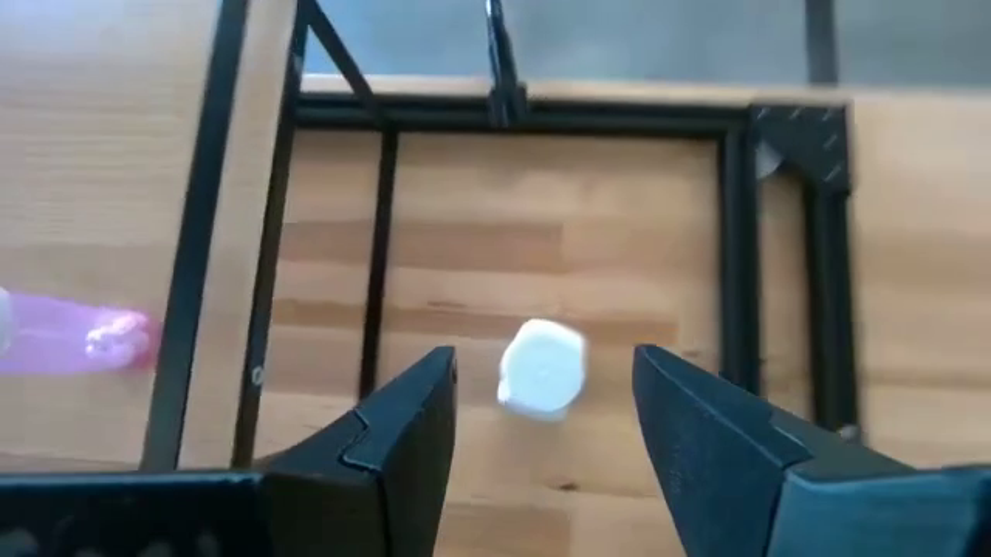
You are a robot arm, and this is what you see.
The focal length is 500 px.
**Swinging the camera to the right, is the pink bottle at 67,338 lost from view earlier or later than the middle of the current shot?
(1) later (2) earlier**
(2)

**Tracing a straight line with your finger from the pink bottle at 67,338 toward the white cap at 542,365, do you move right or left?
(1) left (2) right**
(2)

